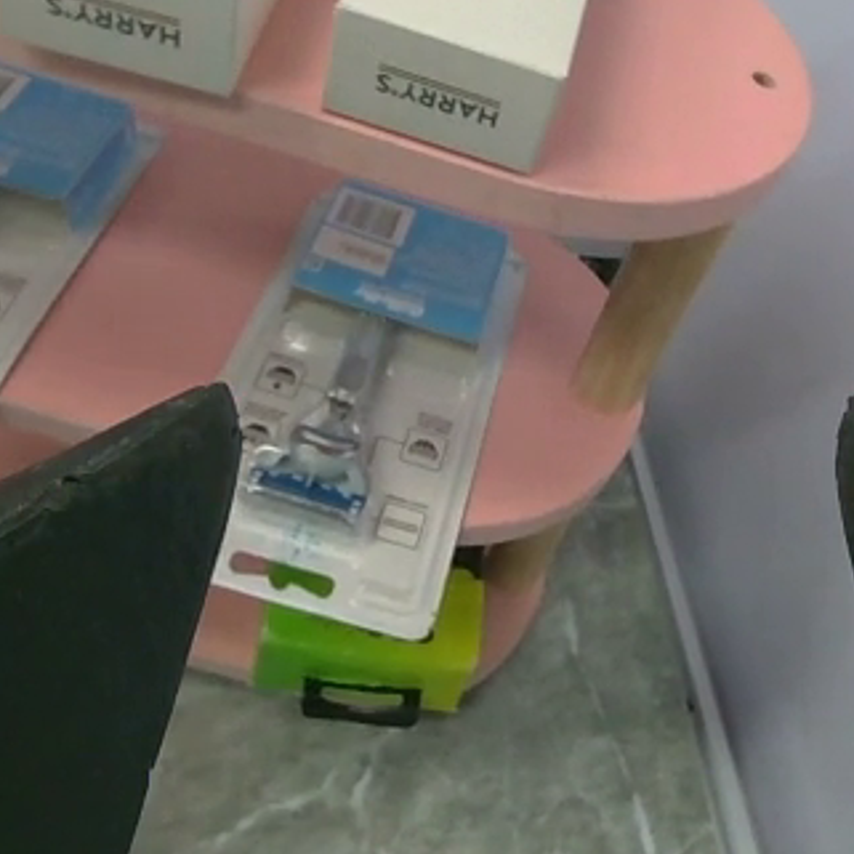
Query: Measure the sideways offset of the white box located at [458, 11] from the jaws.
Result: 2.2 cm left, roughly.
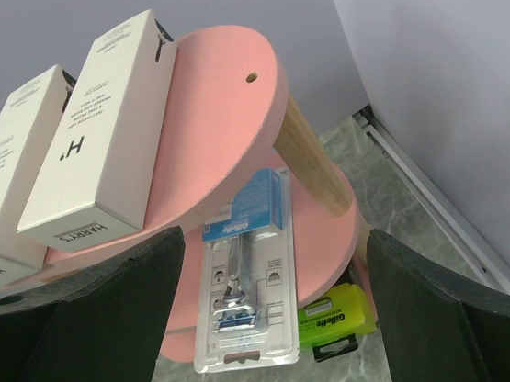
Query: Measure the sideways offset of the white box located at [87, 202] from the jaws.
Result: 8.8 cm left, roughly.
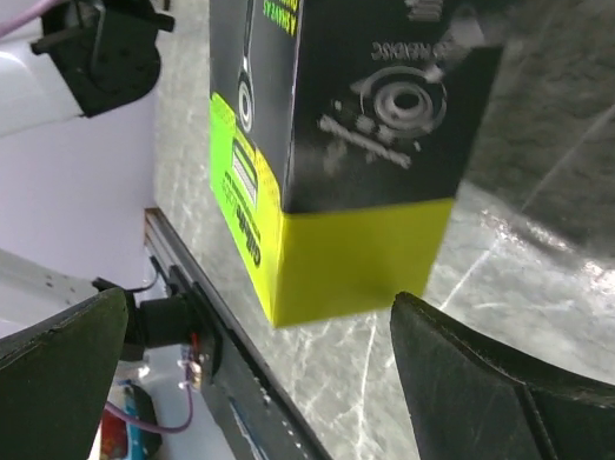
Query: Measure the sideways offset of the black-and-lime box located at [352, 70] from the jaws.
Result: 2.4 cm right, roughly.
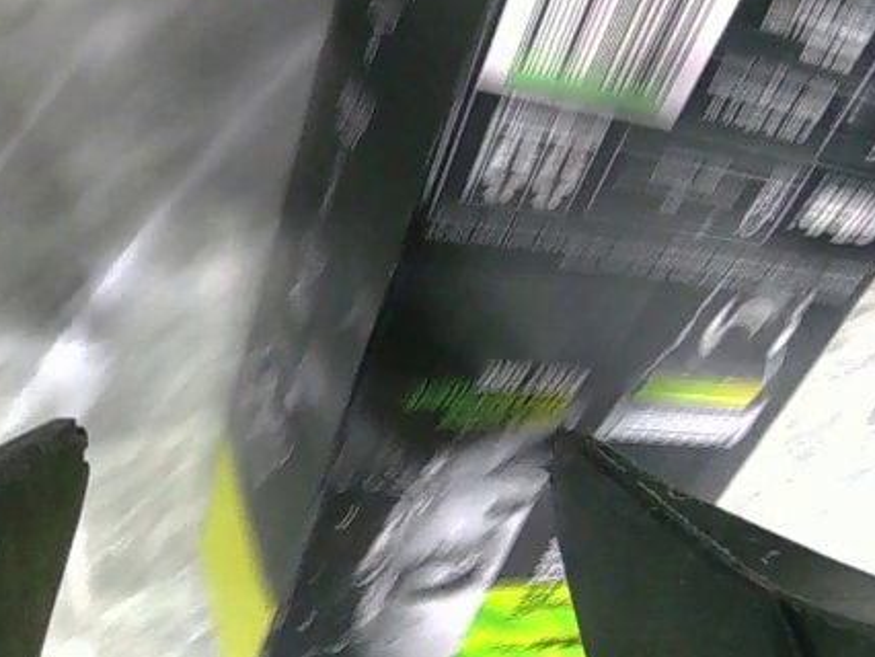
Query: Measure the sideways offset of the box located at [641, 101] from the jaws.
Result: 4.5 cm right, roughly.
